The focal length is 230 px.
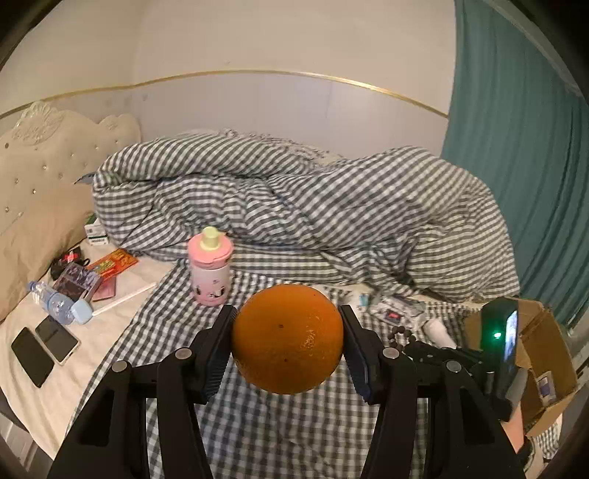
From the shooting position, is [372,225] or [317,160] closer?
[372,225]

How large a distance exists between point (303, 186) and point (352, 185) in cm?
9.7

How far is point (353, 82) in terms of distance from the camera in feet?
3.064

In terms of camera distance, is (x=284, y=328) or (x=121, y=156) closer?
(x=284, y=328)

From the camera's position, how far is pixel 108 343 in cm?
30.4

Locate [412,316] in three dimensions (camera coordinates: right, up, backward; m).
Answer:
(0.278, -0.141, -0.432)

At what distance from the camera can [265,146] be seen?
55.9 cm

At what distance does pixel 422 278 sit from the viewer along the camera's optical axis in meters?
0.470

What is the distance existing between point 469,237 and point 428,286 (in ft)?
0.550

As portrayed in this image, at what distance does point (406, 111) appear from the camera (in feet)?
3.163

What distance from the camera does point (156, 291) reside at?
0.423m

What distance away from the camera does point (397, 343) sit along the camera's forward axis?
0.400 meters

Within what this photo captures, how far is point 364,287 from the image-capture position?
540 mm

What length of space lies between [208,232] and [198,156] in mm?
198

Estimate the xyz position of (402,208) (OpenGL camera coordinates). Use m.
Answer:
(0.240, 0.090, -0.416)

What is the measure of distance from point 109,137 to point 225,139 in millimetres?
1064

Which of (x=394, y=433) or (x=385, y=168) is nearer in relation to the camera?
(x=394, y=433)
